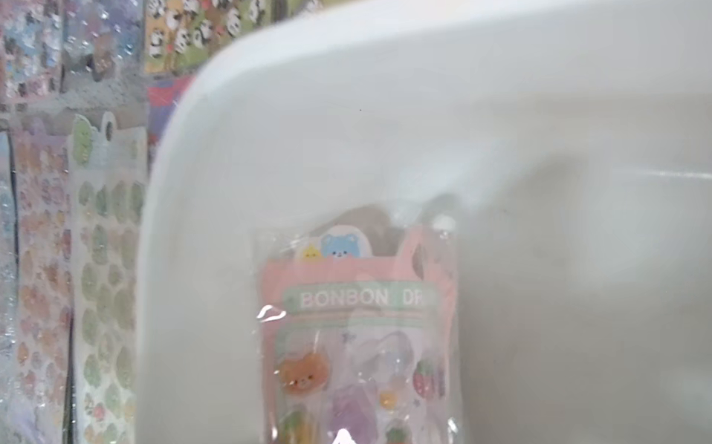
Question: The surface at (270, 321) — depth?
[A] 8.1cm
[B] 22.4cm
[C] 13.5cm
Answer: C

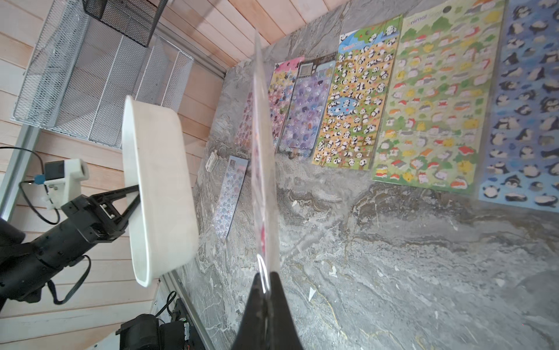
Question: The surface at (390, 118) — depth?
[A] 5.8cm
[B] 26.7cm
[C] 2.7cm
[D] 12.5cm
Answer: B

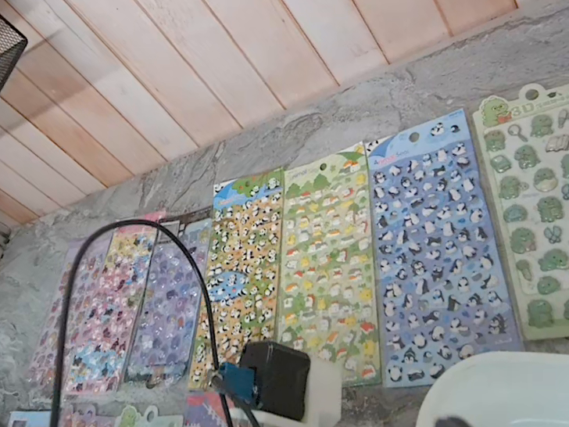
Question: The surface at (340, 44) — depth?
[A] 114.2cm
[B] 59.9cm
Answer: B

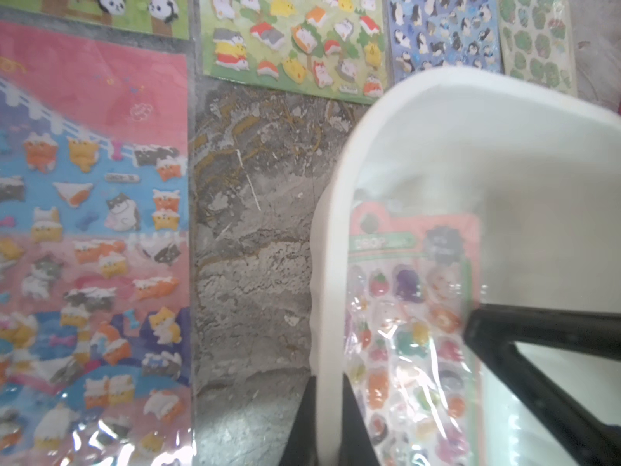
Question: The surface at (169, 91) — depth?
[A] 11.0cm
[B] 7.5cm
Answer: A

